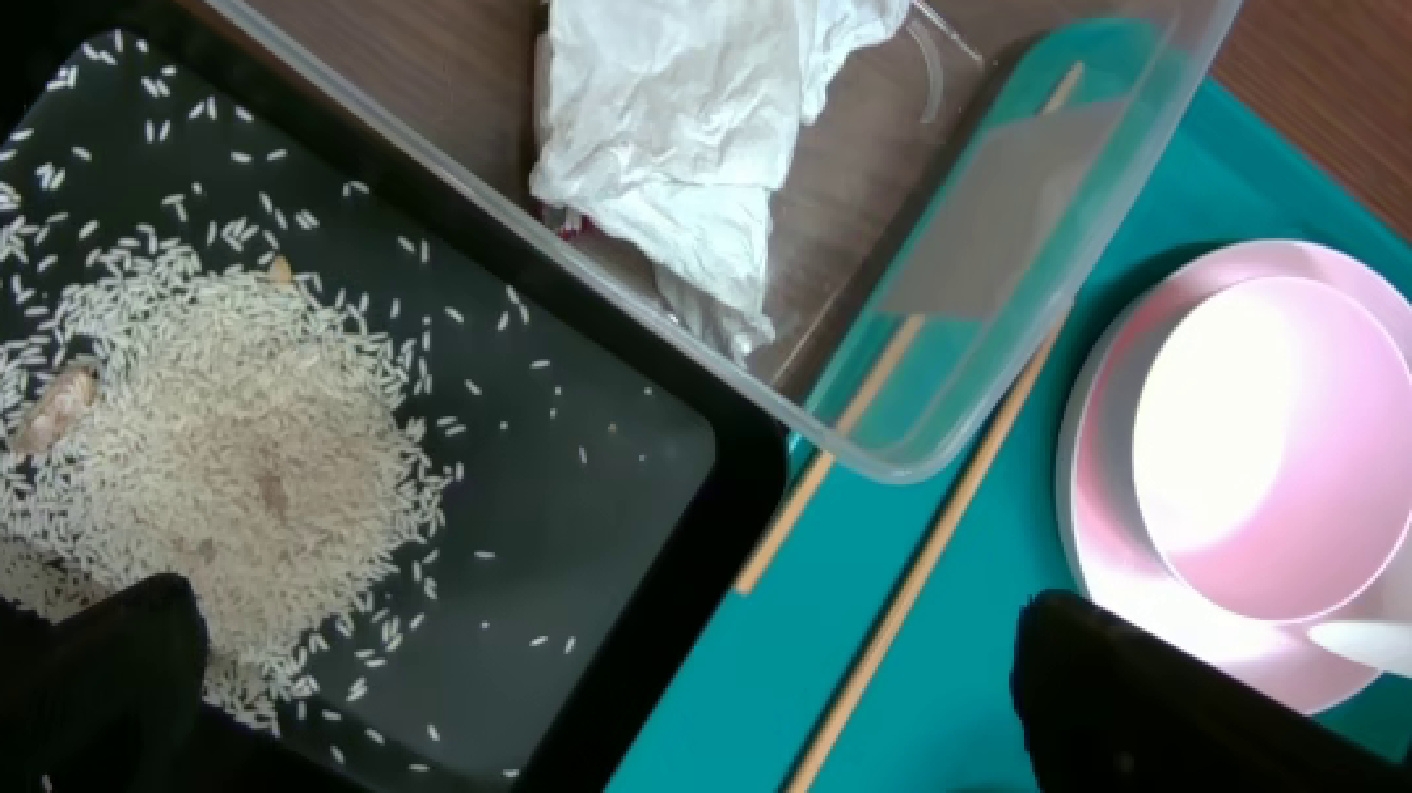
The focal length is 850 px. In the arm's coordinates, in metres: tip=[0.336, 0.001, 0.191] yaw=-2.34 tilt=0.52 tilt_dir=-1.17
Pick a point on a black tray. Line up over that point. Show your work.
Black tray: pixel (624, 532)
Where the gripper would land: (487, 432)
Gap right in the image ~ 0.048 m
Gap up in the image ~ -0.035 m
Image right, in the arm's axes = (cos(yaw), sin(yaw)) = (cos(-2.34), sin(-2.34)) = (-0.696, -0.718)
Image up, in the arm's axes = (-sin(yaw), cos(yaw)) = (0.718, -0.696)
Move = gap right * image right + gap up * image up = 0.048 * (-0.696, -0.718) + (-0.035) * (0.718, -0.696) = (-0.059, -0.010) m
New position = tip + move = (0.336, 0.001) + (-0.059, -0.010) = (0.277, -0.009) m
Length of the move = sqrt((-0.059)**2 + (-0.010)**2) = 0.060 m
Lined up to begin with (within 0.02 m)? 0.060 >= 0.02, so no
